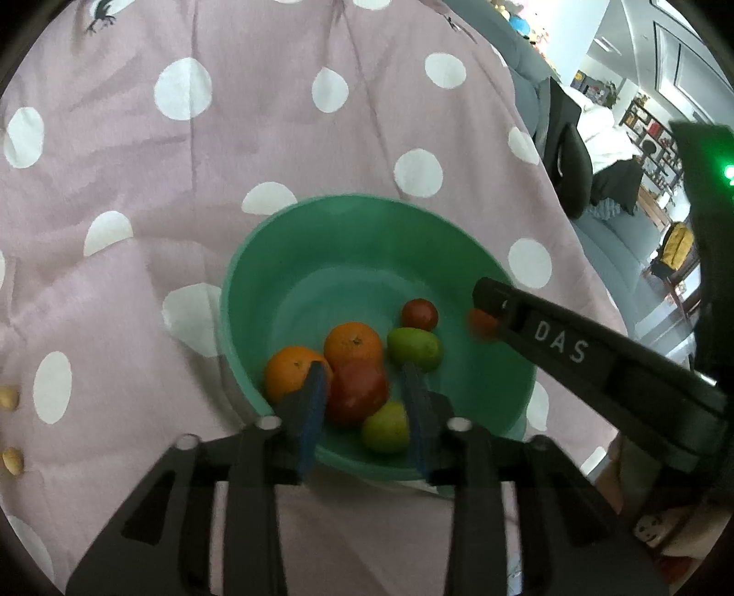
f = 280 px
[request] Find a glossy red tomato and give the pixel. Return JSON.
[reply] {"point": [358, 389]}
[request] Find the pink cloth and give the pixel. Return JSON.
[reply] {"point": [230, 151]}
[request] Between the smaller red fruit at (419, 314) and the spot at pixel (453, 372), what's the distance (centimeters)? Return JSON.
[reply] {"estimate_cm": 5.6}
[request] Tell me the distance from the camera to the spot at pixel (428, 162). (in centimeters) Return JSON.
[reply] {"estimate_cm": 33.8}
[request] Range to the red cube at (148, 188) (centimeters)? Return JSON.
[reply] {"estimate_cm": null}
